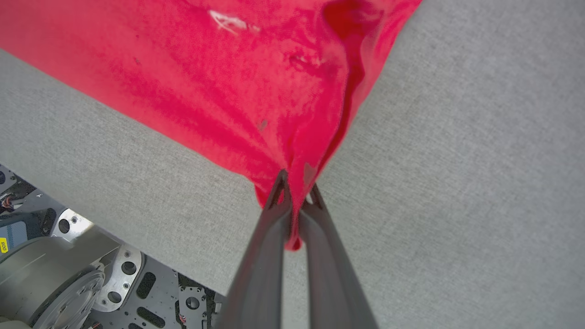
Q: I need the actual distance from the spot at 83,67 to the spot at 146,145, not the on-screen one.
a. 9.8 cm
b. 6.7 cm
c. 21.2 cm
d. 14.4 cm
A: b
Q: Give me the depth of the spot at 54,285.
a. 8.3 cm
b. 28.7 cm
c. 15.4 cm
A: b
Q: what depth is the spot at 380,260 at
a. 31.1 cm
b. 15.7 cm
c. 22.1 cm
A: b
